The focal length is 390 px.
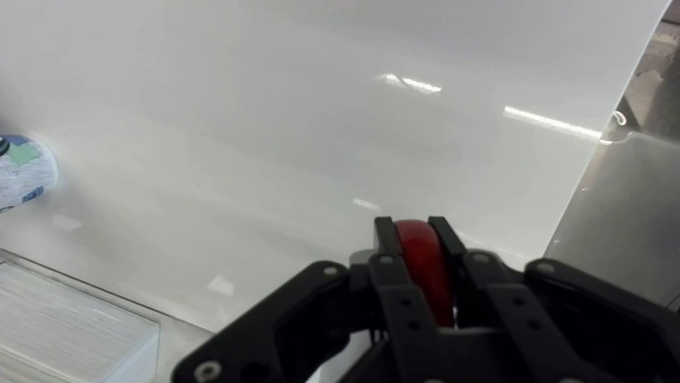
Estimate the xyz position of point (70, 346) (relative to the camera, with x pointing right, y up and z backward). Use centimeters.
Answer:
(-27.0, -15.0, -38.6)

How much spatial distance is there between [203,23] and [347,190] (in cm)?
17.6

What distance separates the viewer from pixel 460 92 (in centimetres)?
27.9

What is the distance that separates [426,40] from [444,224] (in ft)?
0.551

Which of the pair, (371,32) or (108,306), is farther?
(108,306)

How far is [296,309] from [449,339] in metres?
0.039

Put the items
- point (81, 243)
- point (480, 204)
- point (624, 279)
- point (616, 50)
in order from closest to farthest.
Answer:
point (616, 50), point (480, 204), point (81, 243), point (624, 279)

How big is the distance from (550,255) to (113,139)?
1.620 ft

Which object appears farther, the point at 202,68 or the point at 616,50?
the point at 202,68

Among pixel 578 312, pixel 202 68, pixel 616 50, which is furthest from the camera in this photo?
pixel 202 68

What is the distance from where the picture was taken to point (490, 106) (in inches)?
10.89

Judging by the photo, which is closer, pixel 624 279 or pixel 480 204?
pixel 480 204

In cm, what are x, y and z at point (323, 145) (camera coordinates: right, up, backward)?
(-1.6, 4.0, -31.8)

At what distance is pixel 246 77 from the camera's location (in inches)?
12.46

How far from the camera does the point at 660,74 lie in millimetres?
386

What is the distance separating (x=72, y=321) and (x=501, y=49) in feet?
1.571

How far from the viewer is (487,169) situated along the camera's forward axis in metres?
0.291

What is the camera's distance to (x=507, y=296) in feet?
0.327

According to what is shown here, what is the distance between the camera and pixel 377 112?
0.978ft

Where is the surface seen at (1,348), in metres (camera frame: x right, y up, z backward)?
(-0.322, -0.145, -0.368)

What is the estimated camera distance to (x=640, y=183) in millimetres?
422

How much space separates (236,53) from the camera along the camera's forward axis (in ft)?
1.024

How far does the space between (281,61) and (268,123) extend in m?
0.050
